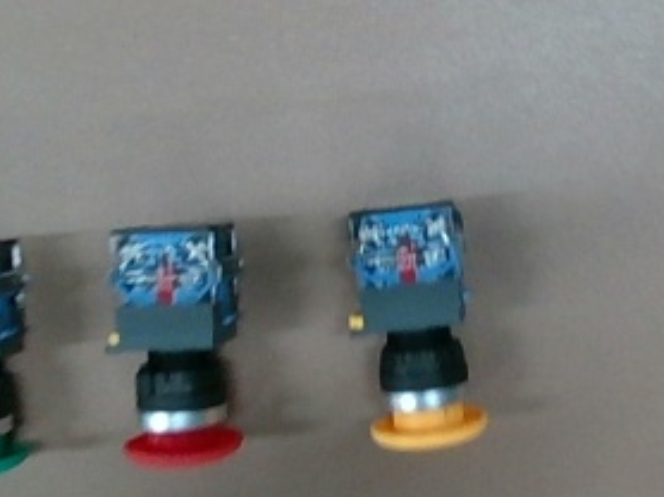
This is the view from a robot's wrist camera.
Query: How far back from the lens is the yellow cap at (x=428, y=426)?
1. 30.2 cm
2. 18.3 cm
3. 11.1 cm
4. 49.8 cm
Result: 1. 30.2 cm
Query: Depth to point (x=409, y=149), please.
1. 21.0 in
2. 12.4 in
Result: 2. 12.4 in
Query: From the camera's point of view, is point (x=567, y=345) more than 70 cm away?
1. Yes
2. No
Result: 2. No
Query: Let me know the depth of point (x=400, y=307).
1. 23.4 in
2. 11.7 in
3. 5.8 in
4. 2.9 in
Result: 2. 11.7 in
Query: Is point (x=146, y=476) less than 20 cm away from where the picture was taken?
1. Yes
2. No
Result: 2. No
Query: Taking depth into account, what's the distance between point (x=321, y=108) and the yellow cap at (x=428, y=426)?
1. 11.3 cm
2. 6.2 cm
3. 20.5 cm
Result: 1. 11.3 cm
